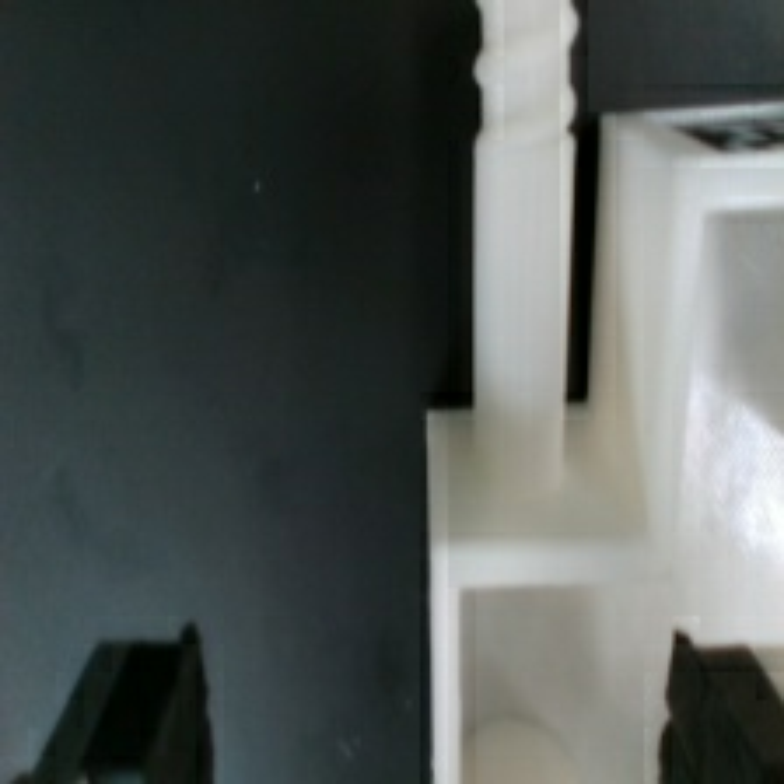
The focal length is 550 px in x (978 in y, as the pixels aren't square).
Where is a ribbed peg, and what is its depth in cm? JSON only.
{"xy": [519, 176], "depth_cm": 8.0}
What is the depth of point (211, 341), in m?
0.107
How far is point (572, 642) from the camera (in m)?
0.118
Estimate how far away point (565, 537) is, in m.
0.080
